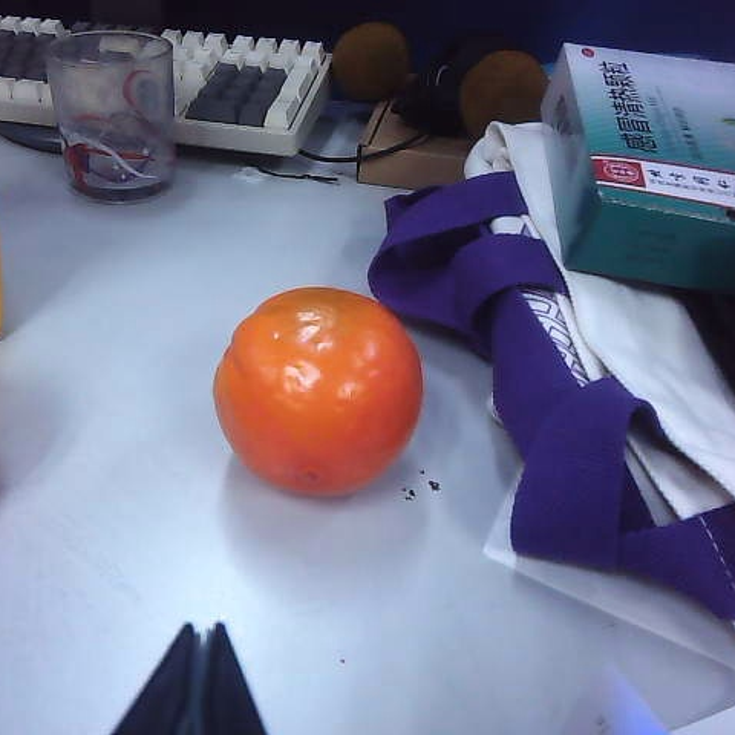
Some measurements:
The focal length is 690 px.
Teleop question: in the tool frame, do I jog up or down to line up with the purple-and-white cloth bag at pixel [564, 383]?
down
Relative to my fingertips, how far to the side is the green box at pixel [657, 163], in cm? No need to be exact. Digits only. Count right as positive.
+16
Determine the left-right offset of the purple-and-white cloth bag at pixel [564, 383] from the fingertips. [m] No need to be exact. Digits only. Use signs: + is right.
+0.11
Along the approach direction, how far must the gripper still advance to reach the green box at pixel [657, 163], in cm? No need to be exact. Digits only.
23
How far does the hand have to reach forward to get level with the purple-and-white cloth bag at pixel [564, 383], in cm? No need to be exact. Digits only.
15
